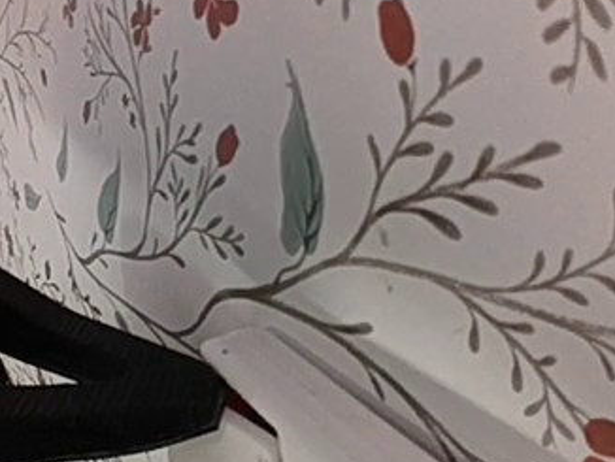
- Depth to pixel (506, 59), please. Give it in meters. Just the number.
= 0.071
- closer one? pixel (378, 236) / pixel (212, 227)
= pixel (378, 236)
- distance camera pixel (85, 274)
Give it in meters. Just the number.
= 0.214
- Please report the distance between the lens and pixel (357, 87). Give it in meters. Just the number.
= 0.092
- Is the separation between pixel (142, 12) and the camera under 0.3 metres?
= yep
